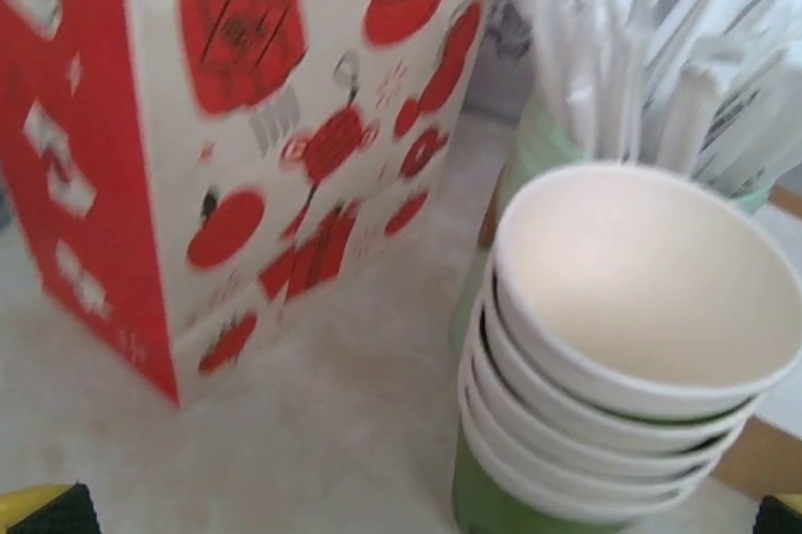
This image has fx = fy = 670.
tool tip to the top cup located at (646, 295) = 157 millimeters
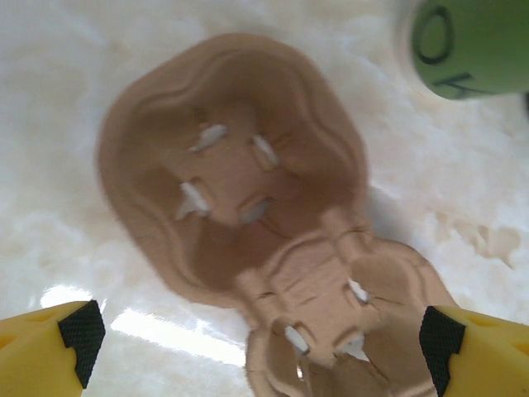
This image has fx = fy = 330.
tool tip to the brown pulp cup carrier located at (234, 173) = 100 millimeters
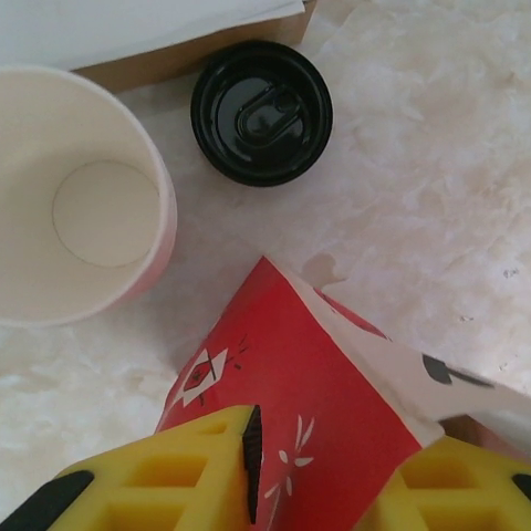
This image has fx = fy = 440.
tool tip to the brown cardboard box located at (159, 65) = 249 millimeters
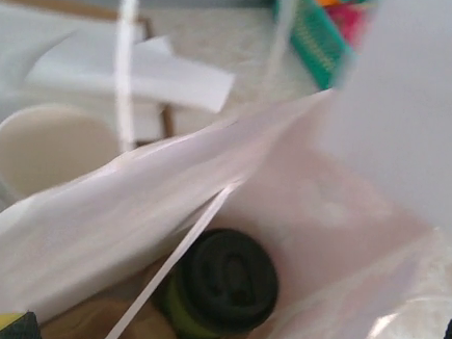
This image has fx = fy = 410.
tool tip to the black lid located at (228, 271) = 237 millimeters
